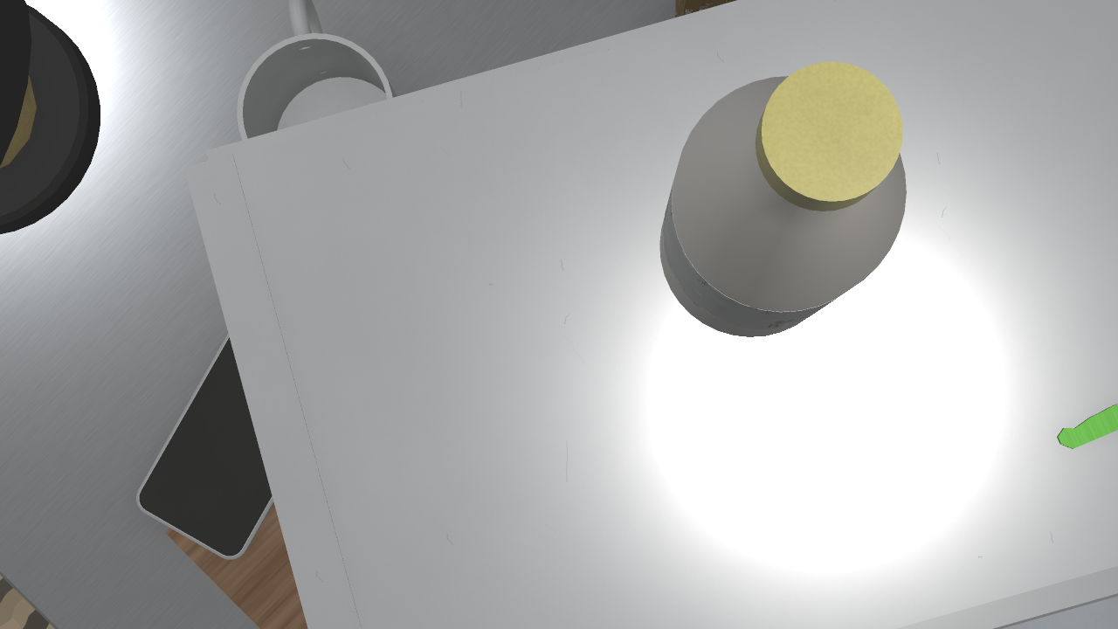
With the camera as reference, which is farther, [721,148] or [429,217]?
[429,217]

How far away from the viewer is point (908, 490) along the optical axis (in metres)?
0.643

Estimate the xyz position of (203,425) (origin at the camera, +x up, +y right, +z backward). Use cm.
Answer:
(-6.2, -20.1, -111.5)

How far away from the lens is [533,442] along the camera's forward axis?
0.647 meters

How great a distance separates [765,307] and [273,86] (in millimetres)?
607

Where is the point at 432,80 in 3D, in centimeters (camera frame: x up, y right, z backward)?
(13.4, -7.3, -113.5)

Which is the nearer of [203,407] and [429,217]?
[429,217]

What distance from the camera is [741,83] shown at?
654 mm

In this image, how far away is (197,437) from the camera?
3.657 feet

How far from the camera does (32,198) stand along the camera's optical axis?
1.100 meters

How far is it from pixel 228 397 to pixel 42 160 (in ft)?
0.551

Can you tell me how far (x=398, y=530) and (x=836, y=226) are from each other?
23.1 cm

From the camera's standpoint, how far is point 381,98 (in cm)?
113.1

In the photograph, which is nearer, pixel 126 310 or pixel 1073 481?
pixel 1073 481

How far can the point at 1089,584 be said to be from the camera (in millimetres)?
658

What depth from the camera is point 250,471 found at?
1.113 m

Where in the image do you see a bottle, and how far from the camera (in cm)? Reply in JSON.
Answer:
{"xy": [784, 198], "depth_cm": 43.5}

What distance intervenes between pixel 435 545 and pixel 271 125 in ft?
1.688
